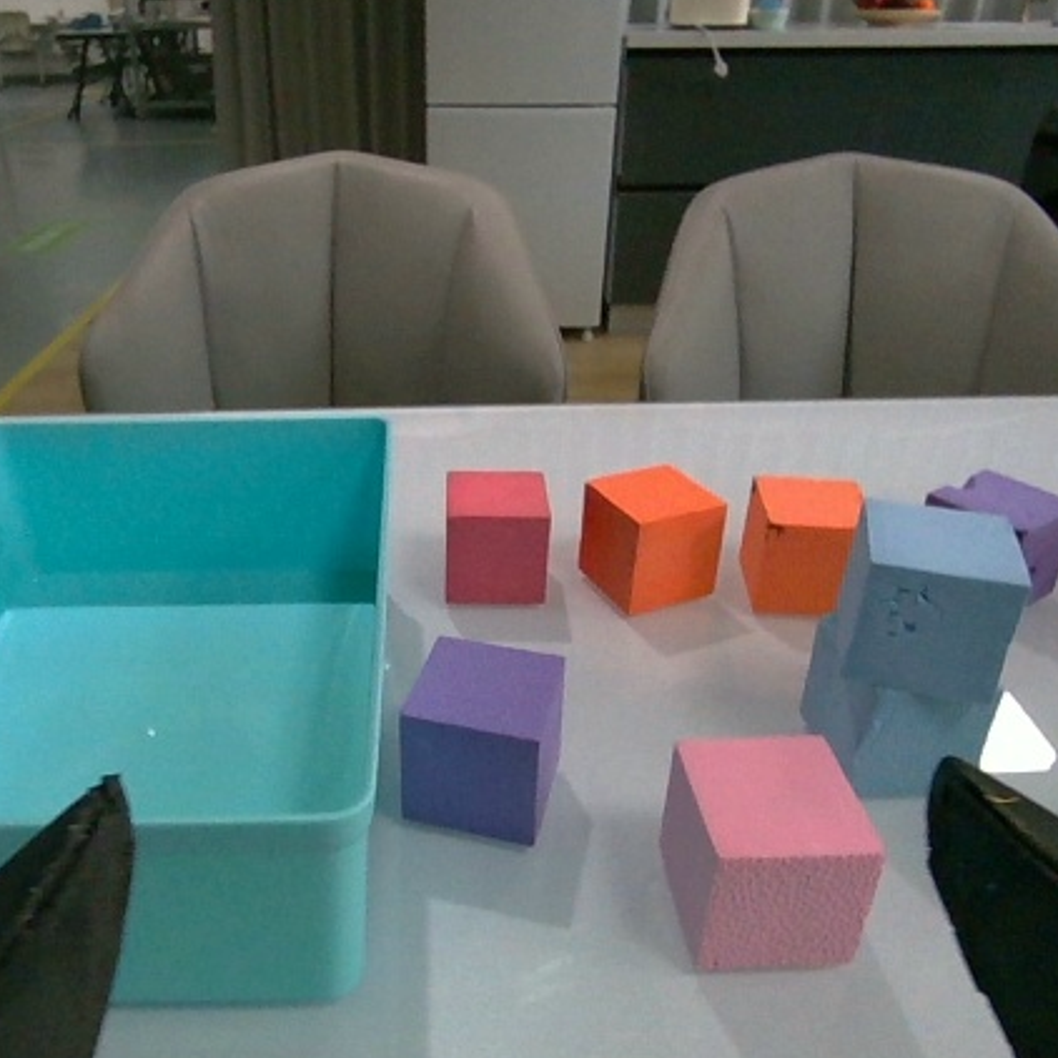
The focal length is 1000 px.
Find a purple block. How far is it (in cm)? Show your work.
Position in the image: (480, 718)
Edge pixels: (464, 828), (496, 645)
Size in the image = sqrt((496 - 464)^2 + (828 - 645)^2) = 186 px
Physical size: about 8.0 cm
Depth = focal length * physical size / size in the image = 1000 * 8.0 / 186 = 43.0 cm
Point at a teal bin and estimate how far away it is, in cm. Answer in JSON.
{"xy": [136, 600], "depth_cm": 59.7}
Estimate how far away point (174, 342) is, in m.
1.019
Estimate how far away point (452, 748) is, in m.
0.409
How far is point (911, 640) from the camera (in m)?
0.407
